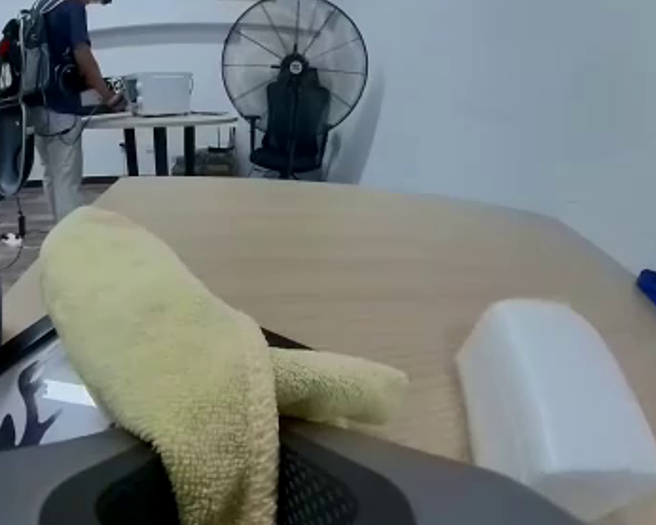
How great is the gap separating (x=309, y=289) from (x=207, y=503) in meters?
0.168

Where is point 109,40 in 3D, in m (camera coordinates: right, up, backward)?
(-1.628, 1.898, -1.543)

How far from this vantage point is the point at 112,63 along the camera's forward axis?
5.447ft

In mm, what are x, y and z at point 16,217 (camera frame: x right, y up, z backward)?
(-2372, 406, -1361)

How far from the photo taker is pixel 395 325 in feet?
0.679

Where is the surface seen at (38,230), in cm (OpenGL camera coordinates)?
(-196.1, 25.8, -131.8)

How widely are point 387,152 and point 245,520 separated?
1.606 m

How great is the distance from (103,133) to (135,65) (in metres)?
0.673

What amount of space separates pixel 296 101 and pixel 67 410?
174.2cm

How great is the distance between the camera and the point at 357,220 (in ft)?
1.198

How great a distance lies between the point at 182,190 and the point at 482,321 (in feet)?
1.219

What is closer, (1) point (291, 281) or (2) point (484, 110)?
(1) point (291, 281)

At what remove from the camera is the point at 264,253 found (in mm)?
255

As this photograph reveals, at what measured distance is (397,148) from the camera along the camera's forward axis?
4.635 feet

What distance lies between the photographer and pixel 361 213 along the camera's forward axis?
39.2 centimetres

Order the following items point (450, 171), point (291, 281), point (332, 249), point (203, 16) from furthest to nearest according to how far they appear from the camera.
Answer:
point (203, 16)
point (450, 171)
point (332, 249)
point (291, 281)

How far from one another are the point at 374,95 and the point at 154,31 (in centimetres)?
184.6

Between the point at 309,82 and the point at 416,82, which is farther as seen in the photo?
the point at 309,82

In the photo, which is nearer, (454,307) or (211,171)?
(454,307)

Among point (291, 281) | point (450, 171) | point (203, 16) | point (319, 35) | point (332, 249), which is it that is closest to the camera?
point (291, 281)

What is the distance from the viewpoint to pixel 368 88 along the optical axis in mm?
1612

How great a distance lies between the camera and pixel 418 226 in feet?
1.286

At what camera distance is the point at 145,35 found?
5.413 ft
